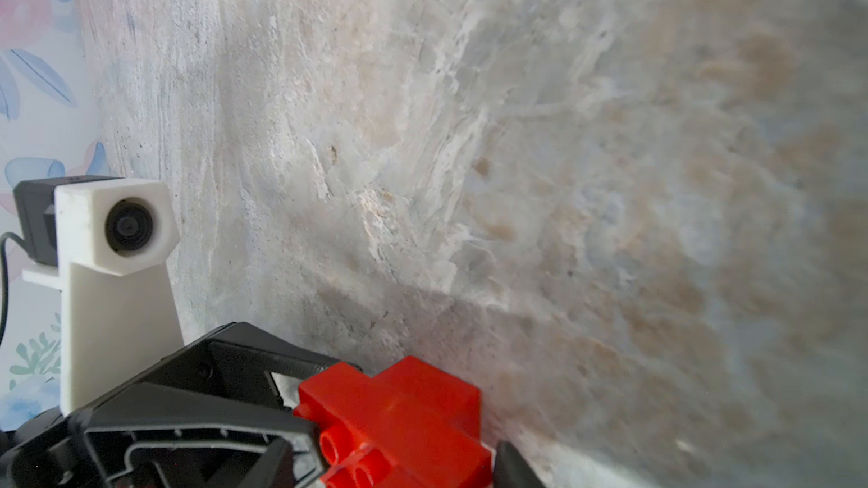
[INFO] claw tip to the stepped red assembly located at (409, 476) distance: 0.7 cm
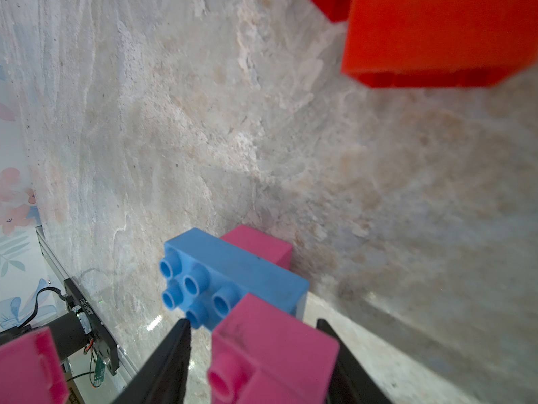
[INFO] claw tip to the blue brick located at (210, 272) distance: 3.1 cm
